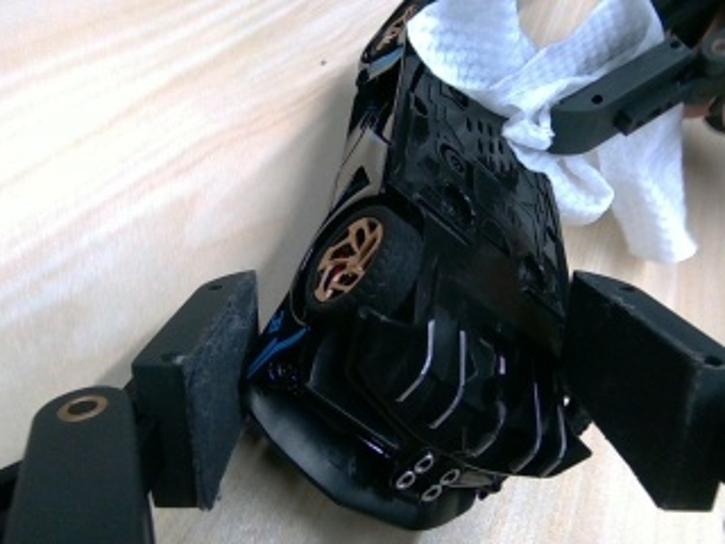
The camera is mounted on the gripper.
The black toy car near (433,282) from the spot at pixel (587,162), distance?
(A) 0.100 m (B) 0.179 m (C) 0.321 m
A
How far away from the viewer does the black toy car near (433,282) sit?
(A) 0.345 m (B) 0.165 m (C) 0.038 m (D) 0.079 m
D
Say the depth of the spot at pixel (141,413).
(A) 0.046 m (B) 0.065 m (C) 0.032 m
B
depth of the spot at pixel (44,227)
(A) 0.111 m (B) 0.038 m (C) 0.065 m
A
